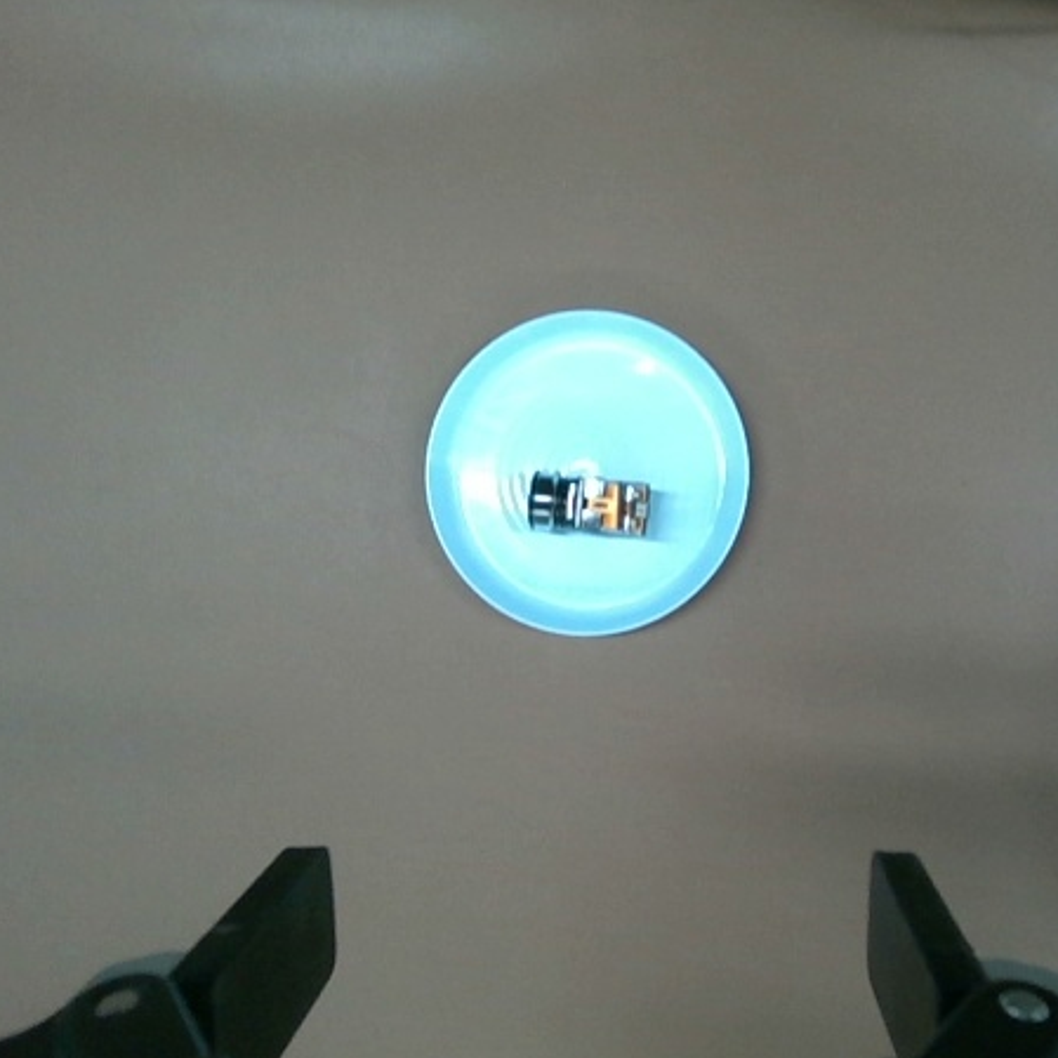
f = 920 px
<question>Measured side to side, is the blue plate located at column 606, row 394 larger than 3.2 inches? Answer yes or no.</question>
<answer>Yes.</answer>
